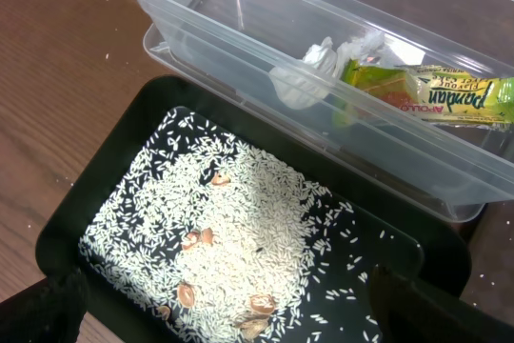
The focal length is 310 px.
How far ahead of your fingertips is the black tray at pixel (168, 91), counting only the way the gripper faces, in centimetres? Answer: Projected onto the approach axis, the distance from the fingertips to the black tray at pixel (168, 91) comes to 20.3 cm.
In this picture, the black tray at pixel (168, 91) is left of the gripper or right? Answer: To line up with the black tray at pixel (168, 91), the gripper must shift left.
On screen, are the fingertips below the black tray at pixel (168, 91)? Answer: Yes.
